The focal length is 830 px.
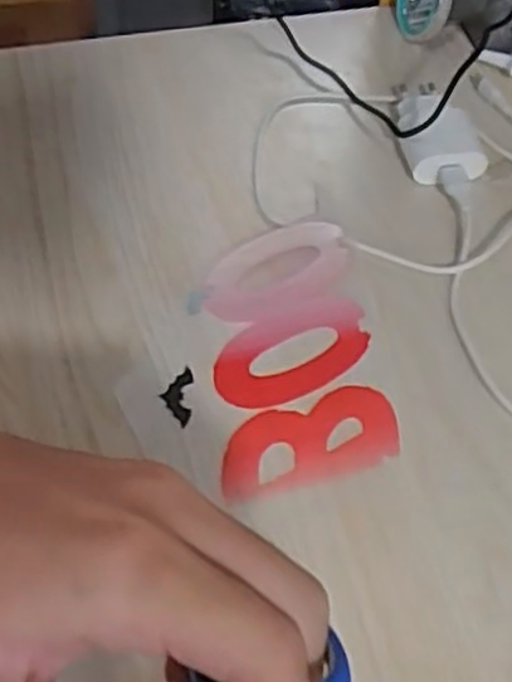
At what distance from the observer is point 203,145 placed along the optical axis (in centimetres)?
47.1

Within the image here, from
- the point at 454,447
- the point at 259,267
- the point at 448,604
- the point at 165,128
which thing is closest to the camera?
the point at 448,604

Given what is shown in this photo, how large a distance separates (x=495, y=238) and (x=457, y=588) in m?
0.189

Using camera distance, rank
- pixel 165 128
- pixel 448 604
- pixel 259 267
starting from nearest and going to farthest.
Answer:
pixel 448 604 → pixel 259 267 → pixel 165 128

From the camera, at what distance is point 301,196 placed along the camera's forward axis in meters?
0.455

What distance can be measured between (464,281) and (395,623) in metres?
0.177

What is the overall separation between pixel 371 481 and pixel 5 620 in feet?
0.658

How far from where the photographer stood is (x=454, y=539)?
35.3 centimetres

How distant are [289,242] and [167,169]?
0.087 meters

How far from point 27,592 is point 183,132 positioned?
33.2 cm

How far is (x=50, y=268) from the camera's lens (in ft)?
1.388

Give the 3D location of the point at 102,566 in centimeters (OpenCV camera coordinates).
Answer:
(-3.5, 5.1, 19.4)

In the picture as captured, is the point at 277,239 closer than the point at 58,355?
No

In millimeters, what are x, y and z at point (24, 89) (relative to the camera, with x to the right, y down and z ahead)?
(-139, -151, 488)

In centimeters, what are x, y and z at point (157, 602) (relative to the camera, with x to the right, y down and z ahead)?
(-2.3, 5.9, 19.5)

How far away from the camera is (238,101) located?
49.0 centimetres

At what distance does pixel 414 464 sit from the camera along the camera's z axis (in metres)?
0.371

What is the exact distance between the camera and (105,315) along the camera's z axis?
0.404m

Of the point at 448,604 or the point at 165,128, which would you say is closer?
the point at 448,604

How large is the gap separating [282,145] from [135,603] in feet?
1.101

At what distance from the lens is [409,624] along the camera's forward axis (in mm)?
333

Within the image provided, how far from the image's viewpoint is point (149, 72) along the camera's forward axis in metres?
0.503

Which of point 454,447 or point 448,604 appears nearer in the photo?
point 448,604
